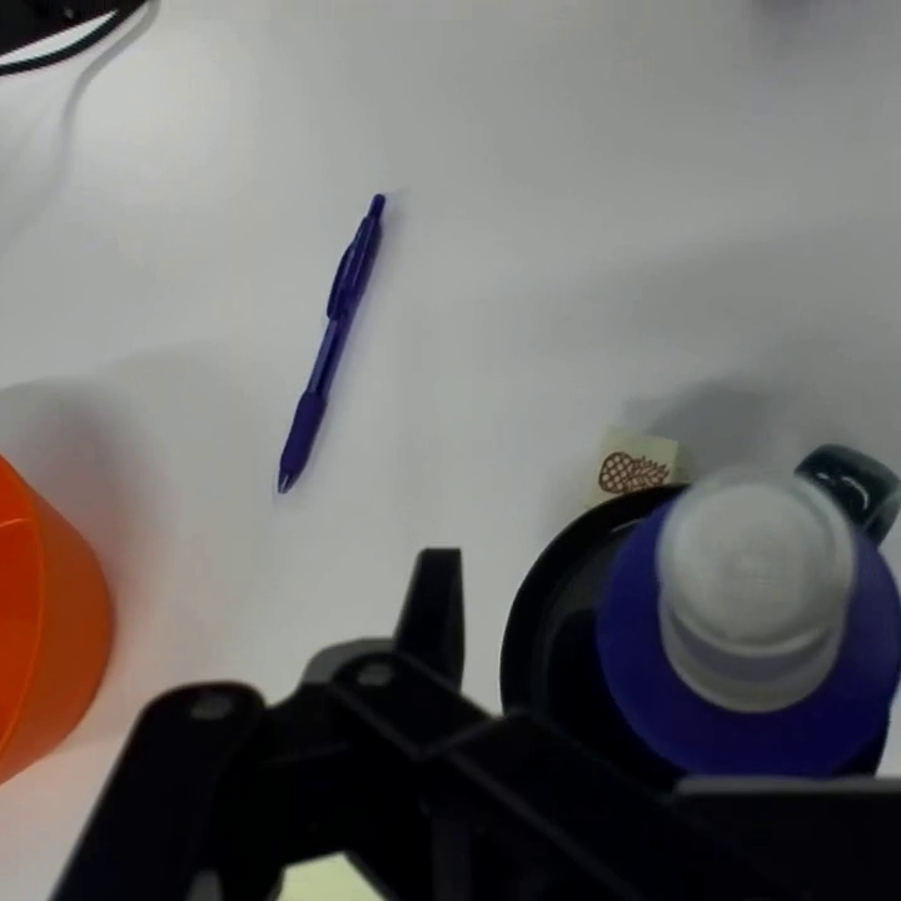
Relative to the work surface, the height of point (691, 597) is 228 millimeters.
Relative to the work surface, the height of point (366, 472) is 0 millimeters.
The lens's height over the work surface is 335 millimeters.
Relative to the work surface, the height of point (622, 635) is 187 millimeters.
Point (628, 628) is 187 millimeters above the work surface.
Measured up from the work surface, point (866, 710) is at 185 millimeters.
